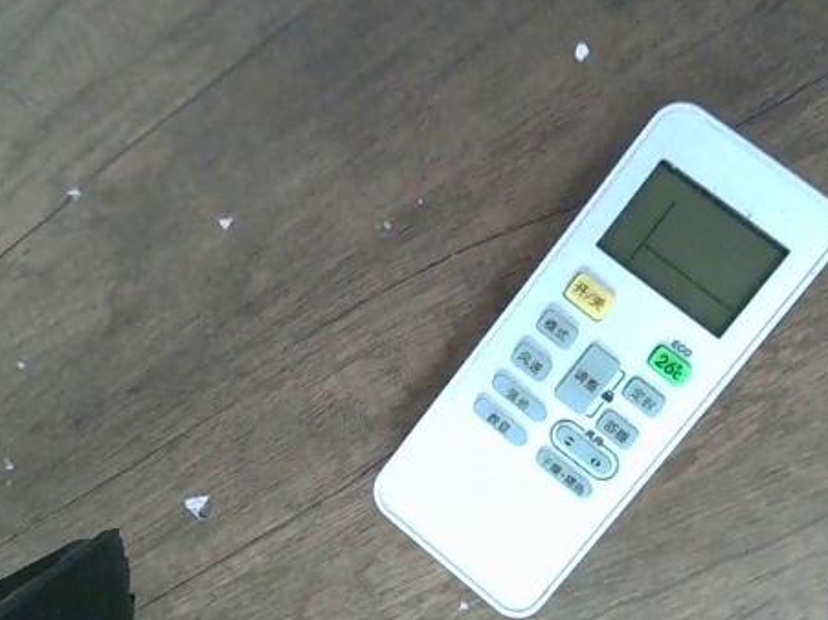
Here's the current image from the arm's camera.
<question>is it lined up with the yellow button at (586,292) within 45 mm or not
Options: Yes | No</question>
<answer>Yes</answer>
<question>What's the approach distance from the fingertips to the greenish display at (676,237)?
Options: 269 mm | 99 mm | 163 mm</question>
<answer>99 mm</answer>
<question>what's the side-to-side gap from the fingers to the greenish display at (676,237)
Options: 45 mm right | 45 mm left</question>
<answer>45 mm right</answer>
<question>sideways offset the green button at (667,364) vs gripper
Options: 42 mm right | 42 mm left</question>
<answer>42 mm right</answer>
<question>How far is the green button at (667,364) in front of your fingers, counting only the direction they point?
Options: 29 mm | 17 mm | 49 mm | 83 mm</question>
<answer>83 mm</answer>
